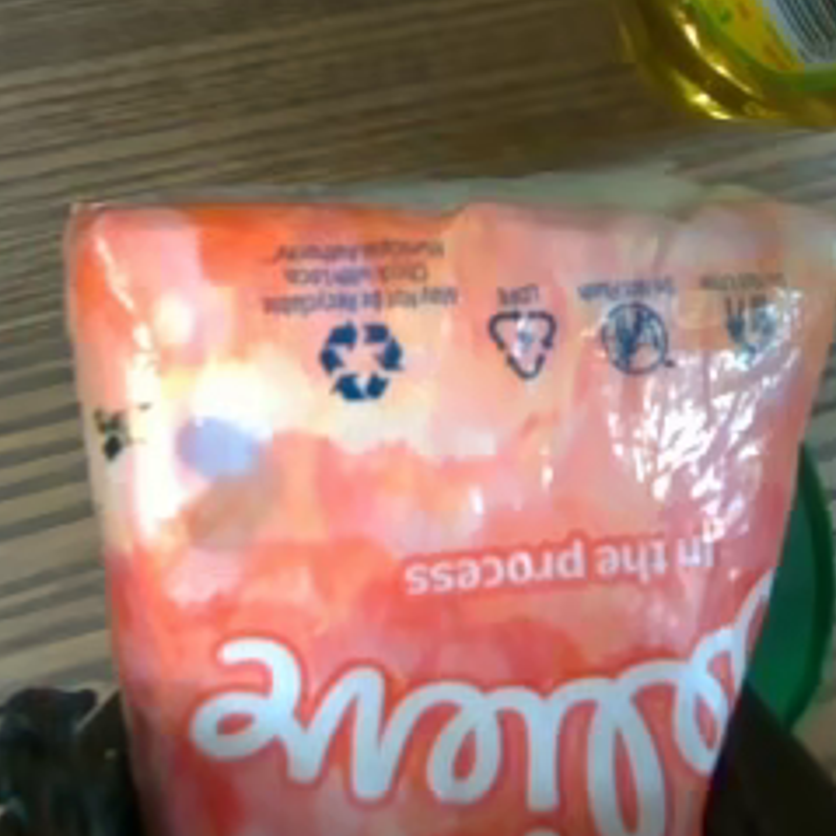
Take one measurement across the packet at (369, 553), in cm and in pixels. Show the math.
Actual span ~ 4.2 cm
Edge pixels: (105, 556), (777, 549)
Span in the image = sqrt((777 - 105)**2 + (556 - 549)**2) = 672 px
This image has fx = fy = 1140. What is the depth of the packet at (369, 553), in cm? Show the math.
Distance from the camera = focal length * actual span / span in the image = 1140 * 4.2 / 672 = 7.1 cm
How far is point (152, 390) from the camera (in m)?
0.068
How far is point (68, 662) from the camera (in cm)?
18.2
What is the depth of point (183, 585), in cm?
6.9
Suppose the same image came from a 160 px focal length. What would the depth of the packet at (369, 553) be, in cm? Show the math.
Distance from the camera = focal length * actual span / span in the image = 160 * 4.2 / 672 = 1.0 cm
